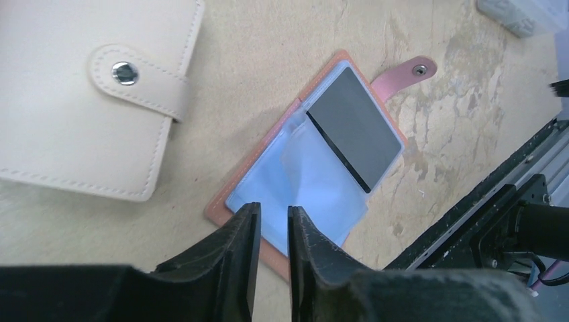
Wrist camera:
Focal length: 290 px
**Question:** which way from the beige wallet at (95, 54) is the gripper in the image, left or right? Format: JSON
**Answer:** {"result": "right"}

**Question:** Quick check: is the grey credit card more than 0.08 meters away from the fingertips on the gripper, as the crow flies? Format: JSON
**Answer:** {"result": true}

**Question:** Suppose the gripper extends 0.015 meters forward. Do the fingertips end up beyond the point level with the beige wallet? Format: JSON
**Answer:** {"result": false}

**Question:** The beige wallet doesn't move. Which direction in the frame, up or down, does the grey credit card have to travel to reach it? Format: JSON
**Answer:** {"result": "up"}

